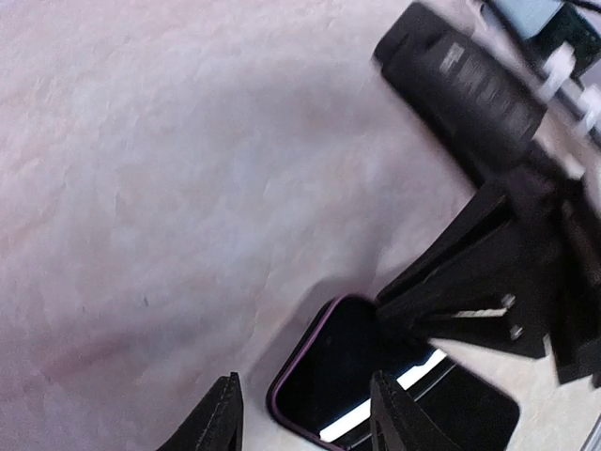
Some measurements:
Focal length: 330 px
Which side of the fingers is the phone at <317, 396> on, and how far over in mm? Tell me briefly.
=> For the phone at <317, 396>: 7 millimeters right.
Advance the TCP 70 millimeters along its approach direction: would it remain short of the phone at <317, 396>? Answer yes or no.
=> No
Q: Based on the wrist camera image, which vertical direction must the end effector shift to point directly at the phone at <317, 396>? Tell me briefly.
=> Camera frame says down.
